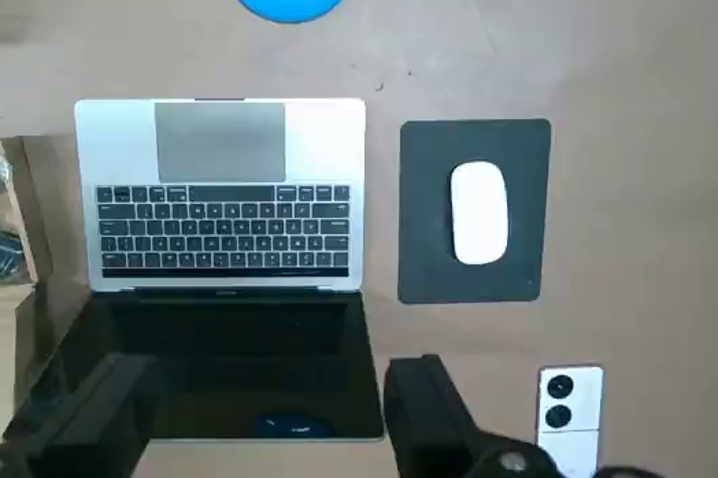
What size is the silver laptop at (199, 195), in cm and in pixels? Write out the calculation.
True span: about 30.5 cm
Endpoints: (82, 195), (363, 195)
Span in pixels = 363 - 82 = 281 px
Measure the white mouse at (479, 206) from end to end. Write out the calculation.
True span: about 11.1 cm
Endpoints: (479, 162), (479, 263)
Span in pixels = 263 - 162 = 101 px
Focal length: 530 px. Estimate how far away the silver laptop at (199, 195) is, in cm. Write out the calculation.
Depth = focal length * true span / span in pixels = 530 * 30.5 / 281 = 57.5 cm
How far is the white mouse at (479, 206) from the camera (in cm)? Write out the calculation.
Depth = focal length * true span / span in pixels = 530 * 11.1 / 101 = 58.2 cm
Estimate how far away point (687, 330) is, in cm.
61.7
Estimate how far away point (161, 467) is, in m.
0.646
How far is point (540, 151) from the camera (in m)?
0.573
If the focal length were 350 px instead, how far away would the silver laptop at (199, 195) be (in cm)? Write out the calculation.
Depth = focal length * true span / span in pixels = 350 * 30.5 / 281 = 38.0 cm
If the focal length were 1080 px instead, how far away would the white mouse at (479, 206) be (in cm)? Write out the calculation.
Depth = focal length * true span / span in pixels = 1080 * 11.1 / 101 = 118.7 cm
